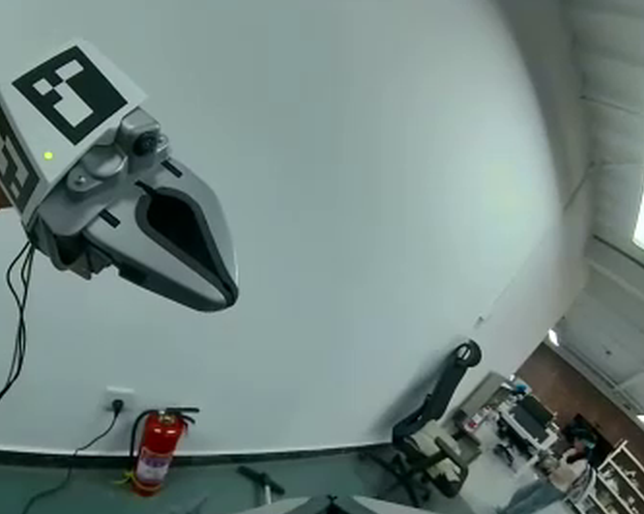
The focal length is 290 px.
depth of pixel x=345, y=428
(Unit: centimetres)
I'd say 150.0 centimetres.

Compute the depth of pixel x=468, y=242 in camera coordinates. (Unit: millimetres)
1274 millimetres, roughly.

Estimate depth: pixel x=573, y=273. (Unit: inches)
It's about 88.5 inches away.

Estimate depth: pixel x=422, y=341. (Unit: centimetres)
I'd say 145.2 centimetres.

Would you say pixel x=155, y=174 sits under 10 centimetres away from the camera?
No

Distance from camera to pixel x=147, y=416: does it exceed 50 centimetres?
Yes

